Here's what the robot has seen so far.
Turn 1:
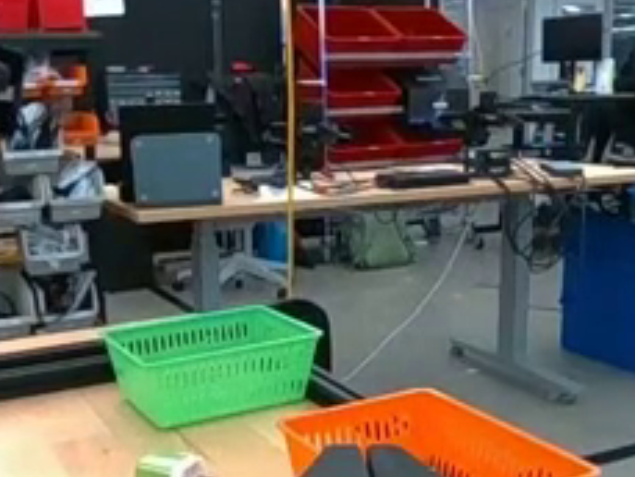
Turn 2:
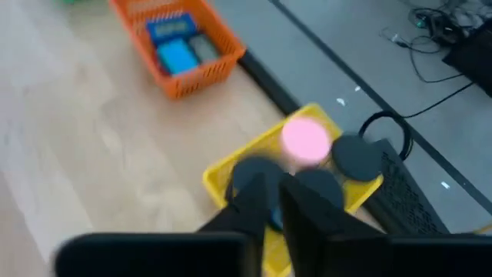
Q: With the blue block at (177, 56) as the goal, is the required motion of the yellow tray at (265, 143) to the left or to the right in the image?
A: left
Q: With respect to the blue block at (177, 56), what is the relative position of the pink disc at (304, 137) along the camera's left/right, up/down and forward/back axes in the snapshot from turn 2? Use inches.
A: right by 5.5 in; down by 4.1 in; back by 3.9 in
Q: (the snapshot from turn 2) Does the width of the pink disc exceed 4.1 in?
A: no
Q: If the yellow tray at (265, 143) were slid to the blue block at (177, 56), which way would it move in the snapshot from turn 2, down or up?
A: up
